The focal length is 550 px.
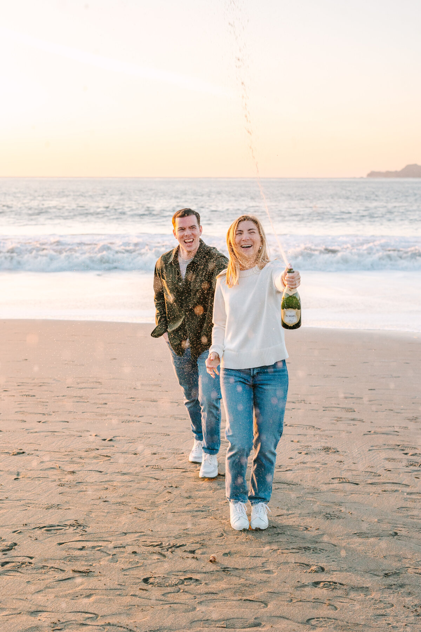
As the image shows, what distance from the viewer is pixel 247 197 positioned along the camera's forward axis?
2584 inches

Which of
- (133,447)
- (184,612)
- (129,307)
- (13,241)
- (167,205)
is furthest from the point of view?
(167,205)

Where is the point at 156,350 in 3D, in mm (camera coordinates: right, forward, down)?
(-760, 7852, 491)

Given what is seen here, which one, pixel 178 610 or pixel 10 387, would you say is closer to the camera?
pixel 178 610

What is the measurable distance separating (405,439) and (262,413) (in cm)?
208

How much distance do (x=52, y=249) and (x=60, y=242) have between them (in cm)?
152

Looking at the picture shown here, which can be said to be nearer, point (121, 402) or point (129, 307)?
point (121, 402)

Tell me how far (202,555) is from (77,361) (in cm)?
460

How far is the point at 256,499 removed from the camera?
131 inches

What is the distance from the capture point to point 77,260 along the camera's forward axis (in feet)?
61.6

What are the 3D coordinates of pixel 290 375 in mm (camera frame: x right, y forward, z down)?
(953, 6602, 714)

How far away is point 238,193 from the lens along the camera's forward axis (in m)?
72.8

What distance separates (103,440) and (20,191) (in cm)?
8019

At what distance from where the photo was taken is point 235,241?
10.7 ft

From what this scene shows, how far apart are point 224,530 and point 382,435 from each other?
207cm

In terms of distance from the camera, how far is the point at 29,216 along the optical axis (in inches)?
1670

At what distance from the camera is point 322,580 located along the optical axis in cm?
279

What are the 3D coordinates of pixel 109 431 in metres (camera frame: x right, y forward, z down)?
(-0.89, 4.87, 1.02)

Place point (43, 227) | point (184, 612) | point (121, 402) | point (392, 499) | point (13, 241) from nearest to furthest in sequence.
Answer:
point (184, 612) → point (392, 499) → point (121, 402) → point (13, 241) → point (43, 227)

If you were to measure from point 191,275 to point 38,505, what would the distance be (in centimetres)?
182

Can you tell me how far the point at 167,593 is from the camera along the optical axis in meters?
2.66

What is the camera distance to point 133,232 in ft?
105

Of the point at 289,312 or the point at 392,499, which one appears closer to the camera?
the point at 289,312
